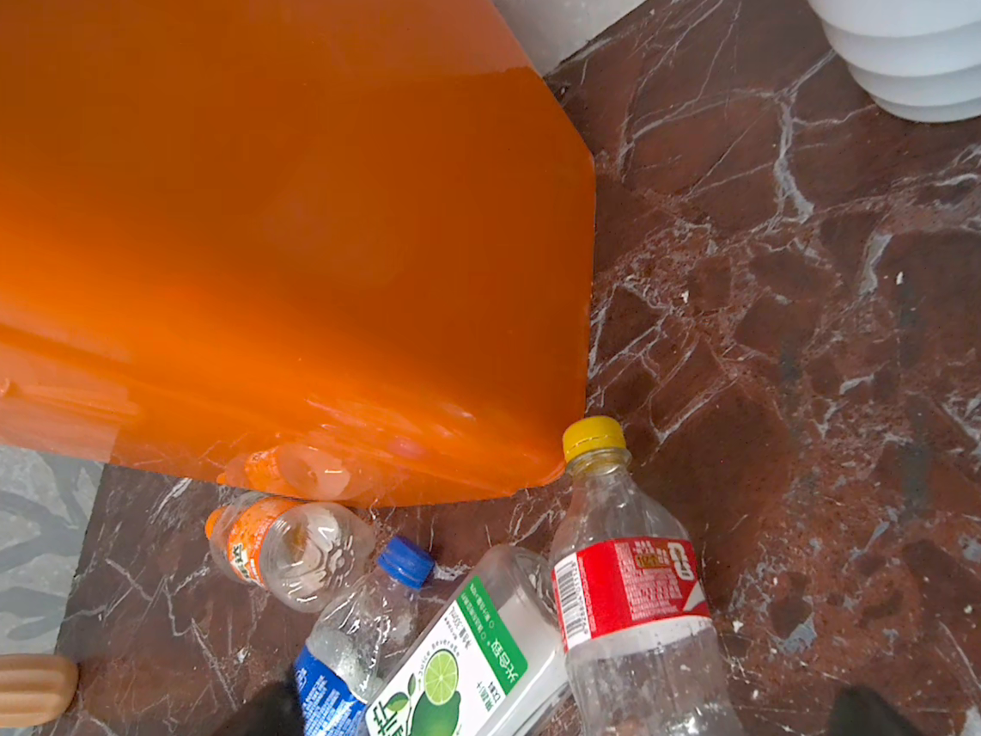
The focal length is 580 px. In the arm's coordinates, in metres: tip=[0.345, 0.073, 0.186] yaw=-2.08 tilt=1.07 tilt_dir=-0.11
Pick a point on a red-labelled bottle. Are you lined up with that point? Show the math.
Red-labelled bottle: pixel (628, 600)
Where the gripper would land, going straight down: (814, 700)
Gap right in the picture: about -0.047 m
Gap up in the picture: about 0.031 m
Picture right, in the arm's axes = (cos(yaw), sin(yaw)) = (cos(-2.08), sin(-2.08)) = (-0.487, -0.873)
Picture up, in the arm's axes = (-sin(yaw), cos(yaw)) = (0.873, -0.487)
Move = gap right * picture right + gap up * picture up = -0.047 * (-0.487, -0.873) + 0.031 * (0.873, -0.487) = (0.050, 0.026) m
Goal = tip + move = (0.345, 0.073) + (0.050, 0.026) = (0.395, 0.099) m
Length of the move = sqrt(0.050^2 + 0.026^2) = 0.056 m
Lined up (within 0.02 m)? 0.056 >= 0.02, so no
